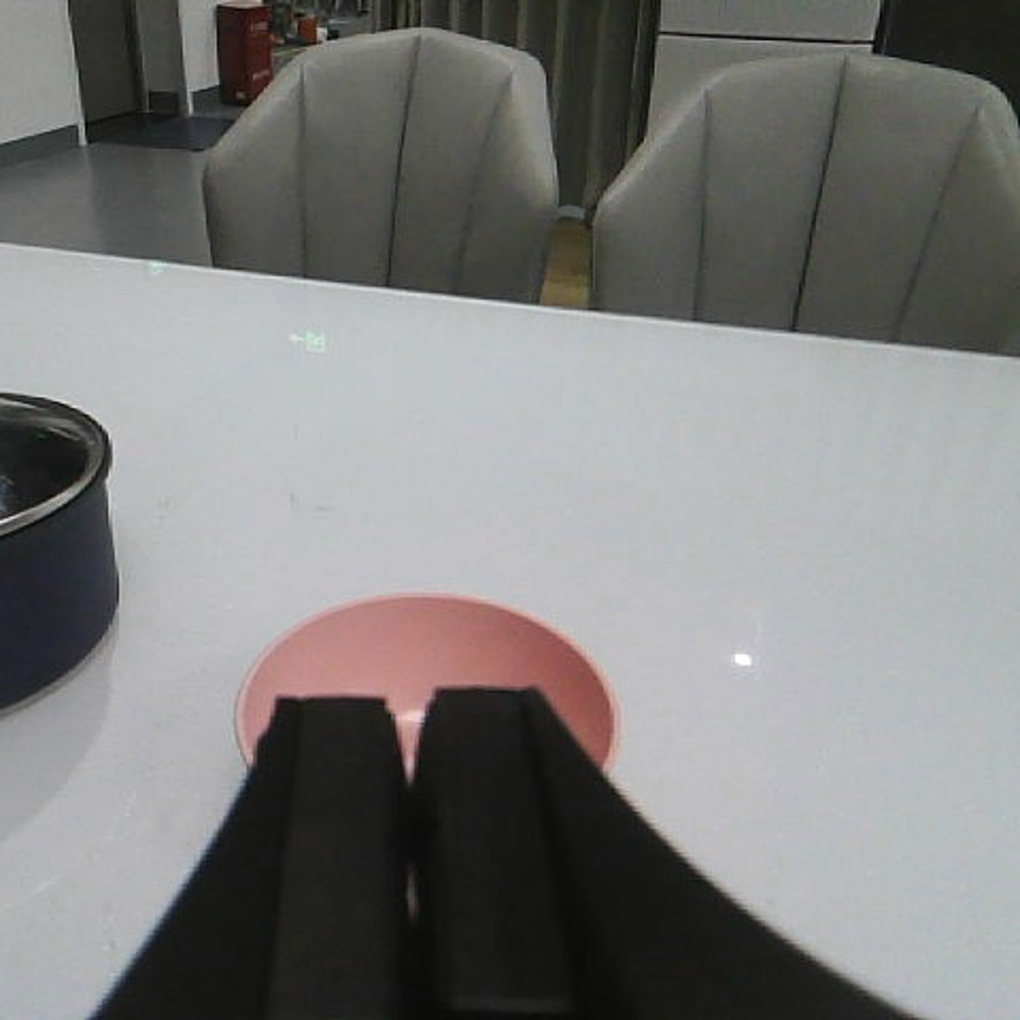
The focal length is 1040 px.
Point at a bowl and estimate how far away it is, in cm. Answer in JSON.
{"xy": [394, 649], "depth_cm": 43.0}
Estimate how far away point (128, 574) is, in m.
0.55
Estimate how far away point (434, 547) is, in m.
0.57
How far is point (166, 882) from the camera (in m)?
0.37
